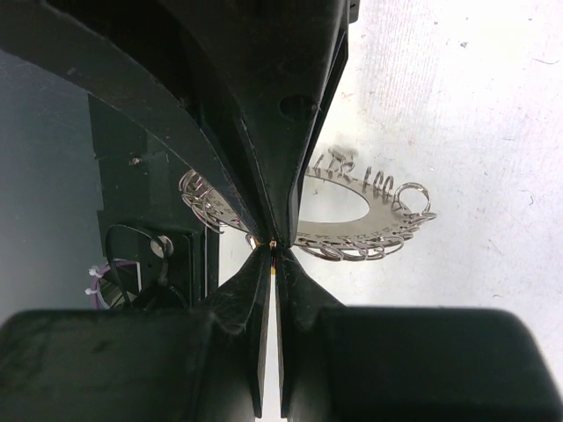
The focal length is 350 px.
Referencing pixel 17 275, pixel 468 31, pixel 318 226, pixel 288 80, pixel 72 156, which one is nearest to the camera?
pixel 288 80

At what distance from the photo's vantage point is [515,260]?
0.353m

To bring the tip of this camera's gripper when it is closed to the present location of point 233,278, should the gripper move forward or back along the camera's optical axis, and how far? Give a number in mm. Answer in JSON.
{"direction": "back", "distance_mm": 47}

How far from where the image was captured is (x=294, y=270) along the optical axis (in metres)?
0.109

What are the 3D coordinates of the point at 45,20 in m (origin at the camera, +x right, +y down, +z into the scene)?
(-0.031, -0.025, 0.046)

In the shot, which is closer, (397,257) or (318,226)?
(318,226)

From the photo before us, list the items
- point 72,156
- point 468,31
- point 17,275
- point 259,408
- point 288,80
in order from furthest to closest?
point 17,275, point 72,156, point 468,31, point 259,408, point 288,80

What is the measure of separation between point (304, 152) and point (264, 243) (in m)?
0.058

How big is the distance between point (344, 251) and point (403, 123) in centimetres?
20.9

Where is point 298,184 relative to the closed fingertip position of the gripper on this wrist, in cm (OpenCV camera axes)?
(0.9, -2.6, -4.6)

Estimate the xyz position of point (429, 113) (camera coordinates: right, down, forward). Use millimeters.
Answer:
(141, -91, 325)

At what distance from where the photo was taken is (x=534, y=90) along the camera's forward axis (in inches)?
11.90

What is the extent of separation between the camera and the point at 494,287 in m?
0.366

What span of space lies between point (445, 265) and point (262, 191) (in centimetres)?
32.8

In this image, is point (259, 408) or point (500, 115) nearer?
point (259, 408)

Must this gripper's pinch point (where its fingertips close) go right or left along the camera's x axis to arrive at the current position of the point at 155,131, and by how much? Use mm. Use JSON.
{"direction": "left", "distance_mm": 27}

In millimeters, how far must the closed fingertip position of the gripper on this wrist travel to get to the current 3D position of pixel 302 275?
46

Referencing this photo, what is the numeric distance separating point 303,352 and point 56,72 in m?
0.064

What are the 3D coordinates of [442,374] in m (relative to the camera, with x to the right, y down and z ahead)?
(0.014, 0.014, 0.029)

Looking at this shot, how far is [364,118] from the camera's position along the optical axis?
1.107 feet

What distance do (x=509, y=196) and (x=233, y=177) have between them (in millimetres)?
334

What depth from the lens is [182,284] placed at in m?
0.430

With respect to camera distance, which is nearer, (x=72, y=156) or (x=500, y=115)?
(x=500, y=115)

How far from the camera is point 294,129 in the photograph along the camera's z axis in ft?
0.258

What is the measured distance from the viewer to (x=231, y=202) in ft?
0.364

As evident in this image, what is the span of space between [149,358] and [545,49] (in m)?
0.384

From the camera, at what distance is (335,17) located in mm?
47
